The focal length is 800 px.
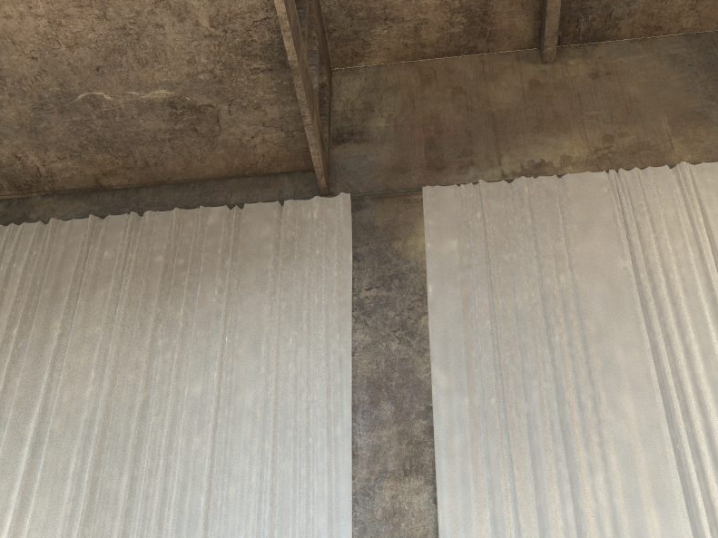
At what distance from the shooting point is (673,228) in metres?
10.0

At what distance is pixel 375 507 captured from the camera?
27.5 feet

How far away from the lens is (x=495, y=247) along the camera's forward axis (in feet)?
33.5

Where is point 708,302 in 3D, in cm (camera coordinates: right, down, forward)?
(414, 39, 933)

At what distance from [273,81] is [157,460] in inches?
195

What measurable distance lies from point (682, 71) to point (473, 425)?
22.0 ft

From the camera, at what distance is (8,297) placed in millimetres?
10735

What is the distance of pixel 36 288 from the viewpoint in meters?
10.8

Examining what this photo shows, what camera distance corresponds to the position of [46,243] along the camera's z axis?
11.2 metres

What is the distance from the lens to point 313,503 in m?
8.37

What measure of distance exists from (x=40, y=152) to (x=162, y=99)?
208cm

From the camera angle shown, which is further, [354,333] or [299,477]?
[354,333]

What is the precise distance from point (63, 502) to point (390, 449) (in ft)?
12.1

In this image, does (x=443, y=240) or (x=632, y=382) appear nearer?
(x=632, y=382)

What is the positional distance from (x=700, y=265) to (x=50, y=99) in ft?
27.8

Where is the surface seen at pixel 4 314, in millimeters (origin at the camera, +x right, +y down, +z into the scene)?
(-4618, 604, 10557)

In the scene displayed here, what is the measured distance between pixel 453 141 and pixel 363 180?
1.45 meters

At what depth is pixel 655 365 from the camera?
890 cm

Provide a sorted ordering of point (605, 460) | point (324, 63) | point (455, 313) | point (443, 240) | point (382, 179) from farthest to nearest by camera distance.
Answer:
point (324, 63)
point (382, 179)
point (443, 240)
point (455, 313)
point (605, 460)

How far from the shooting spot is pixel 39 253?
1111 centimetres

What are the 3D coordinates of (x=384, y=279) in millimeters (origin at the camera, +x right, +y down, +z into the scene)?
(330, 147, 10330)

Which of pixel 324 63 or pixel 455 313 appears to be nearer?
pixel 455 313

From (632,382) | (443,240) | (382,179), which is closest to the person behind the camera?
(632,382)
